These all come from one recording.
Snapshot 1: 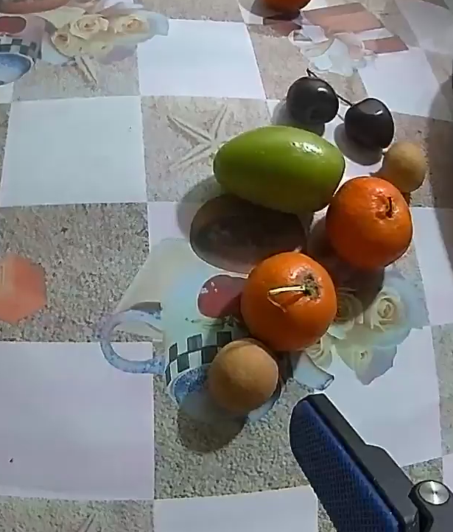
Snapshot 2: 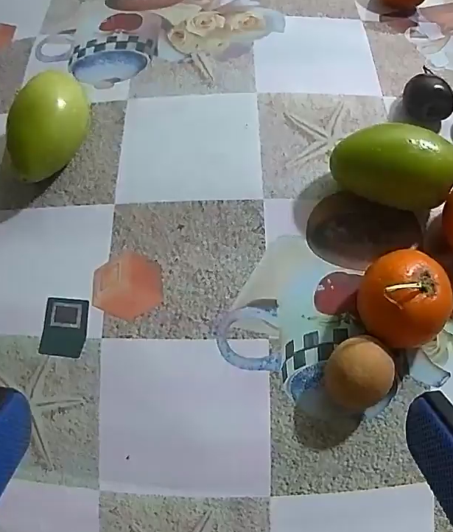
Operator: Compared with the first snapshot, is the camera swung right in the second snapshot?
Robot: No.
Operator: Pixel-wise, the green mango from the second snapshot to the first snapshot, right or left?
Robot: Left.
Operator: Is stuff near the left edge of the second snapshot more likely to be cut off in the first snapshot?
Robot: Yes.
